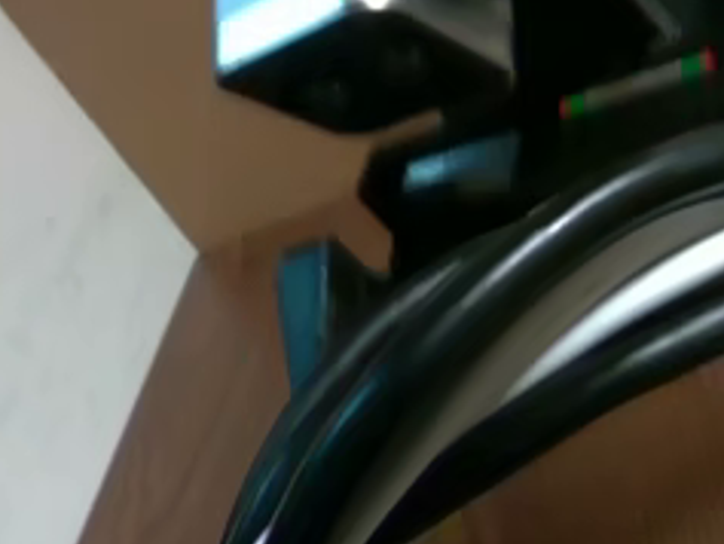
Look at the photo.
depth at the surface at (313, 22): 156 mm
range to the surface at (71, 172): 909 mm
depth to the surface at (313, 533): 77 mm
